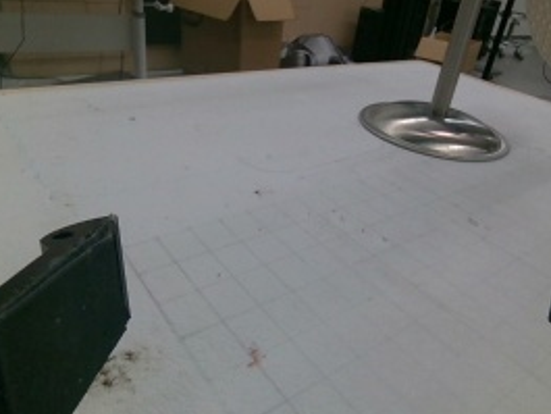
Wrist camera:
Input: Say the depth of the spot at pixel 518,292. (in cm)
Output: 24.3 cm
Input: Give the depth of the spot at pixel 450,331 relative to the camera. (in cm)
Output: 21.2 cm
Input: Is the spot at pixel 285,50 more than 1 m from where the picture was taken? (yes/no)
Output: Yes
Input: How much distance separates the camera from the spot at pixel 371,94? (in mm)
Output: 542 mm
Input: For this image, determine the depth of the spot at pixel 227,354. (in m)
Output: 0.188 m
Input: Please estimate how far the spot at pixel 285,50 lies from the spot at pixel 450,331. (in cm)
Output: 260.2 cm
